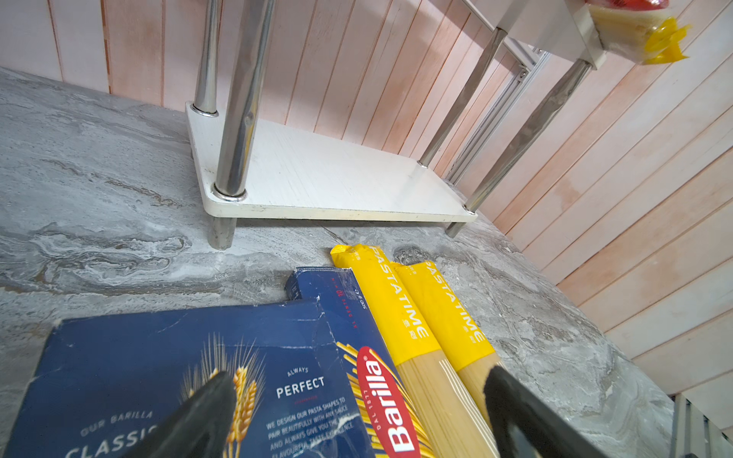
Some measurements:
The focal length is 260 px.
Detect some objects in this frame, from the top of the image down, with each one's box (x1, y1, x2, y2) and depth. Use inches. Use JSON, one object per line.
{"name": "white metal shelf rack", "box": [186, 0, 604, 249], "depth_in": 9.0}
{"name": "yellow spaghetti package", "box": [331, 245, 499, 458], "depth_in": 8.6}
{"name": "yellow spaghetti package", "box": [392, 261, 501, 422], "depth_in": 11.7}
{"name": "blue pasta box", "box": [286, 267, 434, 457], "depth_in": 7.4}
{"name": "blue pasta box", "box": [5, 298, 389, 458], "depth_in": 4.4}

